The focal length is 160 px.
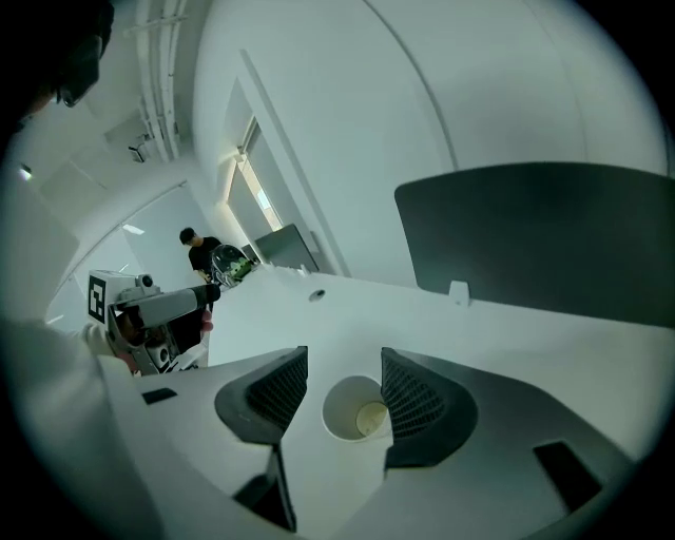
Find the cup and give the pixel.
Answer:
(353, 410)

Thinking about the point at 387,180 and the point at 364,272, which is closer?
the point at 387,180

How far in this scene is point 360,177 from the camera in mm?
387

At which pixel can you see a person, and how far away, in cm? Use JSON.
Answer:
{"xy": [200, 250], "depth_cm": 166.6}

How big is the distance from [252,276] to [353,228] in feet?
3.618

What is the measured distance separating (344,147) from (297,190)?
25.7cm

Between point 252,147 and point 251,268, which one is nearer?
point 252,147

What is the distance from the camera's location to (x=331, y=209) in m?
0.533

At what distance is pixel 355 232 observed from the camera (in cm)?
52.4

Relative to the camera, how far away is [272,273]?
107.9 cm

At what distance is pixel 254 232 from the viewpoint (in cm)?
175.7

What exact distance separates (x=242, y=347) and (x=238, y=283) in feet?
3.204

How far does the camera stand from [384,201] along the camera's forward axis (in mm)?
385

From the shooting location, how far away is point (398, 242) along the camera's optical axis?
431 millimetres

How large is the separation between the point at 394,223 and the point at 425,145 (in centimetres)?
20.3

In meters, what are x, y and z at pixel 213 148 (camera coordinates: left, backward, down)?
(1.005, -0.875, -0.993)

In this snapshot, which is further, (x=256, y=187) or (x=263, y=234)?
(x=263, y=234)

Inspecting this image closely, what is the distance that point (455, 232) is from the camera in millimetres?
214

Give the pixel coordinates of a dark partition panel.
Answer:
(547, 232)

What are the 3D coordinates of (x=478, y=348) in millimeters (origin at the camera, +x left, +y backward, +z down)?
(-233, -199, 128)
